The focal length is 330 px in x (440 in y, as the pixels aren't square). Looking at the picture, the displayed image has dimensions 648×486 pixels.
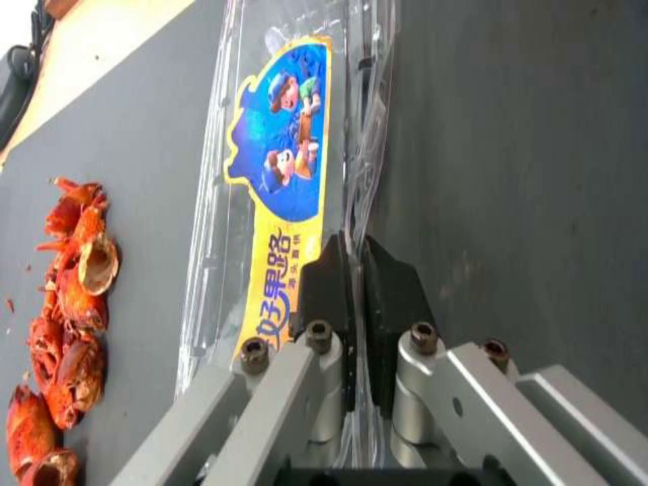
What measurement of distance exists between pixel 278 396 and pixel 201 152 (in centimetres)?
21.0

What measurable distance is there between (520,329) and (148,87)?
13.41 inches

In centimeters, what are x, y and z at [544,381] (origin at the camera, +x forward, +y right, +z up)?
(7.5, 5.0, -2.3)

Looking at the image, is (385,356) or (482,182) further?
(482,182)

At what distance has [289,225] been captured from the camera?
149 mm

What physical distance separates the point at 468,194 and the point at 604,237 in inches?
1.87

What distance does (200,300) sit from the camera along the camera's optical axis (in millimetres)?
206

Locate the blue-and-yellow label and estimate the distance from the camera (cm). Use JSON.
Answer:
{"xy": [287, 168], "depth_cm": 15.3}

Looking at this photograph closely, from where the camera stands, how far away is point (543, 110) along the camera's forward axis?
0.439ft

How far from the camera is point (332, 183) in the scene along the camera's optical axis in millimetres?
147

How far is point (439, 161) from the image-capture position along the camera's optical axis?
0.152 m

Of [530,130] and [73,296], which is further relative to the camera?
[73,296]

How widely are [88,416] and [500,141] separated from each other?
0.965ft

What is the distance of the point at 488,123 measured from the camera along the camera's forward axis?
0.144m

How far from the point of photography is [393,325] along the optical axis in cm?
9.4

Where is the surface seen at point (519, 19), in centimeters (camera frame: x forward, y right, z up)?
(14.8, 8.8, 7.7)

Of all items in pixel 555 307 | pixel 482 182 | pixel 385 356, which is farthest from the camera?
pixel 482 182

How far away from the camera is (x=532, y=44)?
0.466 ft
